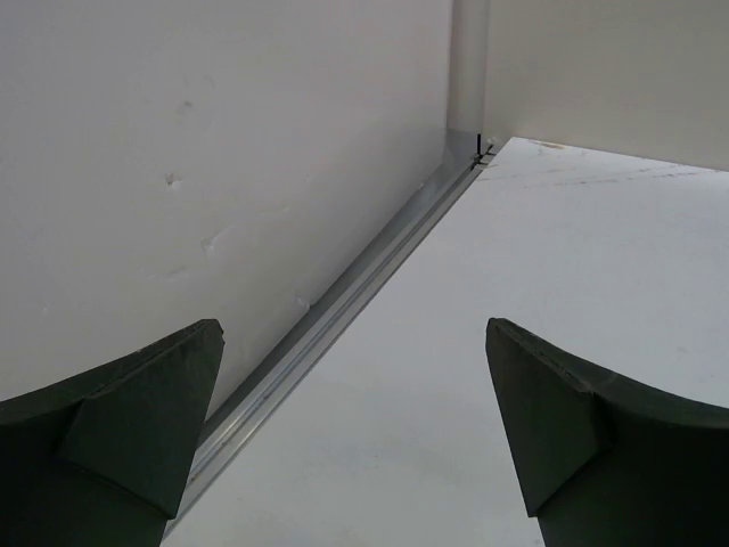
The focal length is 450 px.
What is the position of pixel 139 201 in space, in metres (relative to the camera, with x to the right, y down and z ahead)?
(-0.148, -0.051, 0.287)

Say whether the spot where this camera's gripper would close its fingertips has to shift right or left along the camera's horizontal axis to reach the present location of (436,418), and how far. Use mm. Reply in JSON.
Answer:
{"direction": "right", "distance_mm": 56}

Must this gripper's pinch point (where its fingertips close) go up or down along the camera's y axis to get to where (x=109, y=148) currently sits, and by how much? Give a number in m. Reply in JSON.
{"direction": "up", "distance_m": 0.094}

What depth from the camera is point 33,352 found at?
262mm

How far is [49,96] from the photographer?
0.227 m

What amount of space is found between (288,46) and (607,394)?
35.5 centimetres

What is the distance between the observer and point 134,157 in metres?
0.275

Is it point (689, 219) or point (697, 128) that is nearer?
point (689, 219)

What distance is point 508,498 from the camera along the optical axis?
0.909ft

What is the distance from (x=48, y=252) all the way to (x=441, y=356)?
0.914 feet

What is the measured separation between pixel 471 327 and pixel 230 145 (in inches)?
9.62

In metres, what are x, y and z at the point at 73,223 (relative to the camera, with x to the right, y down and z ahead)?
(-0.171, -0.033, 0.257)

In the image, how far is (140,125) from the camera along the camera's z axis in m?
0.272

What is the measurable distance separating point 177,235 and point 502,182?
0.389 meters

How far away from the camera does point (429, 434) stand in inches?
12.44

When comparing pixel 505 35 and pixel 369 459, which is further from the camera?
pixel 505 35

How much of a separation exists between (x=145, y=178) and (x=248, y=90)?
0.343 ft

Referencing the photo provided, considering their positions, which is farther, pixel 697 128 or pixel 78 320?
pixel 697 128

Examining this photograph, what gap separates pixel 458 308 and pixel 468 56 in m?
0.370

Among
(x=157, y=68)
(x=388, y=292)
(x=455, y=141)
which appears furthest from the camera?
(x=455, y=141)

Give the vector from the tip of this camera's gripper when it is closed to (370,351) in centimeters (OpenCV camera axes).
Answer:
(0.8, 4.4, 22.9)

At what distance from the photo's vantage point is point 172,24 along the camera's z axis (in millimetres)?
268

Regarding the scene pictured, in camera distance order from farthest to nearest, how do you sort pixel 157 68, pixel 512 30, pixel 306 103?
1. pixel 512 30
2. pixel 306 103
3. pixel 157 68

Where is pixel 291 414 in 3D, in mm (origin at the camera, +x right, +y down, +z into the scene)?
(-59, 103, 343)

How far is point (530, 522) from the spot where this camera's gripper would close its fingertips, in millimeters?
203

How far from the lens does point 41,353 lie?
0.873ft

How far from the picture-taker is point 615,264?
0.417 metres
